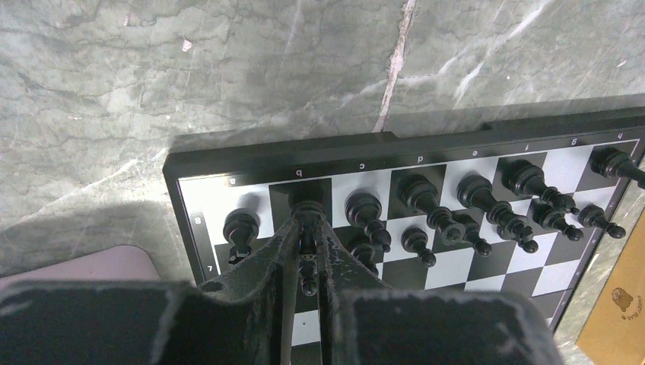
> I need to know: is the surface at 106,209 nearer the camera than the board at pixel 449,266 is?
yes
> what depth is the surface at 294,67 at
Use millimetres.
approx. 153 millimetres
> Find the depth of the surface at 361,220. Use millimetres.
approx. 168 millimetres
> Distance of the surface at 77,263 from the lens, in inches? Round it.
approx. 7 inches
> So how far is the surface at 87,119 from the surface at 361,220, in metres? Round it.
approx. 0.14 metres
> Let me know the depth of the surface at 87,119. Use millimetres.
approx. 146 millimetres
